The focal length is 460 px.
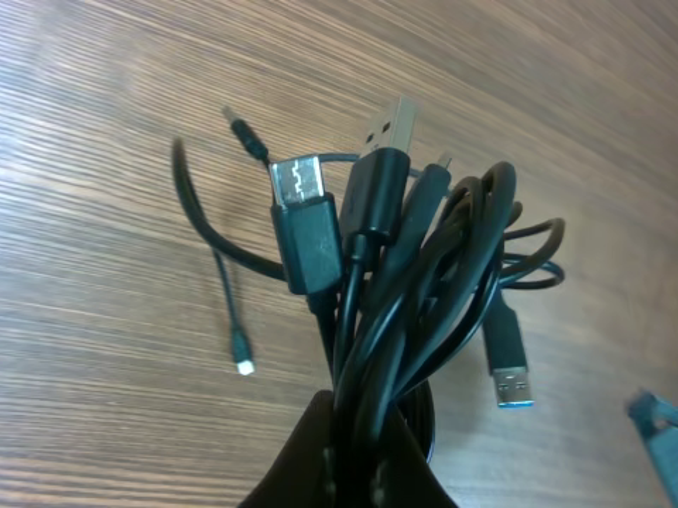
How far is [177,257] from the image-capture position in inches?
9.79

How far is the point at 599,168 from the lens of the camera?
0.358 meters

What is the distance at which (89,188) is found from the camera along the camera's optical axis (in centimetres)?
23.2

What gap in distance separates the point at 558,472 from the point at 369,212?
36.2 cm

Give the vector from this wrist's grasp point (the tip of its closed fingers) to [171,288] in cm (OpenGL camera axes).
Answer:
(-9.2, 1.5, -15.3)

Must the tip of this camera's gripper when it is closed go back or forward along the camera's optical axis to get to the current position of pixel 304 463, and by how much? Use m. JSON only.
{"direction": "back", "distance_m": 0.031}

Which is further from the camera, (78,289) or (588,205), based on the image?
(588,205)

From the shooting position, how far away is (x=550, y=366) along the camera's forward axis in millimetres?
349

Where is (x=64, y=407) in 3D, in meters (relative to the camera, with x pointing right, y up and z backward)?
(-0.137, -0.077, -0.233)

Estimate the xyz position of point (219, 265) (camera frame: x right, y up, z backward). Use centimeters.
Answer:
(-6.6, -0.7, -25.7)

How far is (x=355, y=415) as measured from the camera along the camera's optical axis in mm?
78

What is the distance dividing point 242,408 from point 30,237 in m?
0.140

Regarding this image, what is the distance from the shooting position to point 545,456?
0.352 metres

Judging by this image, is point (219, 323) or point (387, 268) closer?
point (387, 268)

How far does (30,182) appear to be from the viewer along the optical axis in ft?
0.733

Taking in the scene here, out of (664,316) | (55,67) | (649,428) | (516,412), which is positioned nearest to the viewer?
(55,67)

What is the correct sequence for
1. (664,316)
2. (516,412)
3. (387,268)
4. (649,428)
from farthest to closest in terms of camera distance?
(664,316)
(516,412)
(649,428)
(387,268)

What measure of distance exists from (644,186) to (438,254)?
0.380 metres

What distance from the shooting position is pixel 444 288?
3.44 inches

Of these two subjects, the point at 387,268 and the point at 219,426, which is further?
the point at 219,426

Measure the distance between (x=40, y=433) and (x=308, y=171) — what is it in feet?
0.729

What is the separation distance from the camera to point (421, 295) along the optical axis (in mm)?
87

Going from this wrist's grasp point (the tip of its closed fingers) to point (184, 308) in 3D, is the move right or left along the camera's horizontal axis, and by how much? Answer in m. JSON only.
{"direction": "left", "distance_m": 0.086}

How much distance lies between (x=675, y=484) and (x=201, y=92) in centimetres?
29.2

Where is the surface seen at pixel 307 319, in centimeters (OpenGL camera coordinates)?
(-1.9, -3.9, -27.6)

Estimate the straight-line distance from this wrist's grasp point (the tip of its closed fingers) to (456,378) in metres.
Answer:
0.243

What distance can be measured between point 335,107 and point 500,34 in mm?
140
